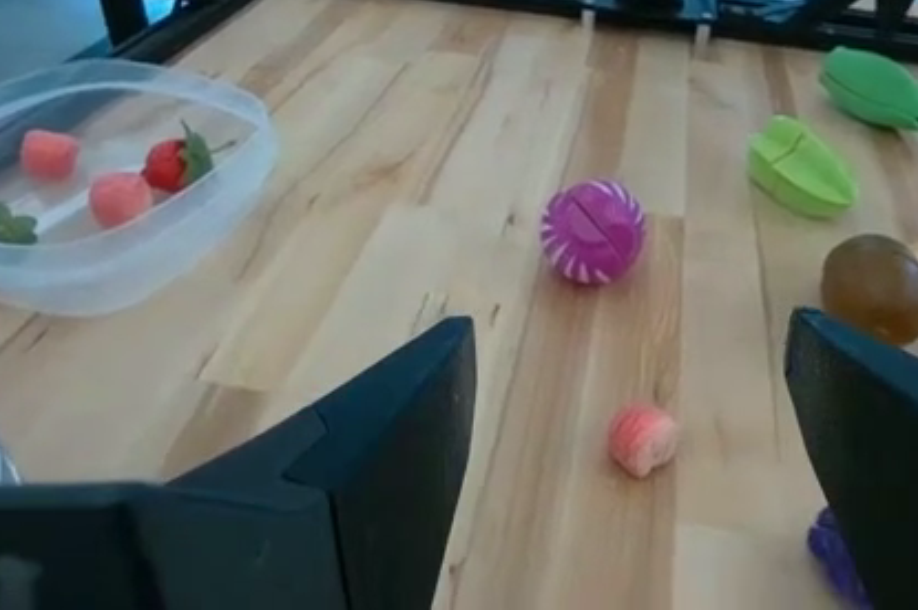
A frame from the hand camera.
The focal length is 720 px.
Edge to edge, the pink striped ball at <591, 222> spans 5 cm.
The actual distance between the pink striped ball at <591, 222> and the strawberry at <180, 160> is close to 23 cm.
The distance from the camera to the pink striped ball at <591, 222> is 36 cm.
